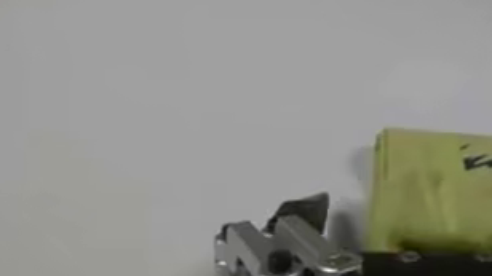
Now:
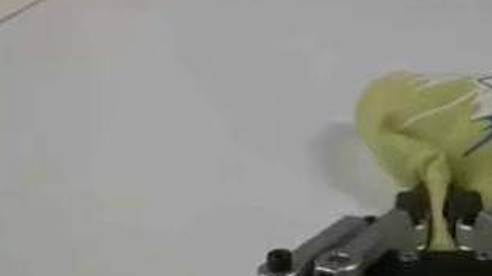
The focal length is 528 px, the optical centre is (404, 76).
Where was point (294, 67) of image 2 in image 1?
[181, 55]
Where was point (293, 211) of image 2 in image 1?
[143, 205]
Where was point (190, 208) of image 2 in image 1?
[35, 200]
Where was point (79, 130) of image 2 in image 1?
out of view
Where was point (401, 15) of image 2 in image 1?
[306, 5]
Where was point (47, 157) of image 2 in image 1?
out of view
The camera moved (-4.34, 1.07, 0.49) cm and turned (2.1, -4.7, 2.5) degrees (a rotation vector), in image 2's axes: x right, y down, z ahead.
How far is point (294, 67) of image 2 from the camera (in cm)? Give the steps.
Match in image 1: (181, 55)
Lens distortion: small
Without the rotation = (181, 55) rotated by (-2.1, 4.7, -2.5) degrees = (230, 83)
Disparity in x = 230 - 294 = -64 px
Pixels from centre = 230 - 404 = -174 px
Depth = (focal length * move right - pixels from centre * move ahead) / disparity = (528 * (-4.34) - (-174) * 0.49) / (-64) = (-2291.52 - (-85.26)) / (-64) = -2206.26 / (-64) = 34.5 cm
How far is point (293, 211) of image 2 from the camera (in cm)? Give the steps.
Match in image 1: (143, 205)
Lens distortion: small
Without the rotation = (143, 205) rotated by (-2.1, 4.7, -2.5) degrees = (199, 231)
Disparity in x = 199 - 293 = -94 px
Pixels from centre = 199 - 404 = -205 px
Depth = (focal length * move right - pixels from centre * move ahead) / disparity = (528 * (-4.34) - (-205) * 0.49) / (-94) = (-2291.52 - (-100.45)) / (-94) = -2191.07 / (-94) = 23.3 cm
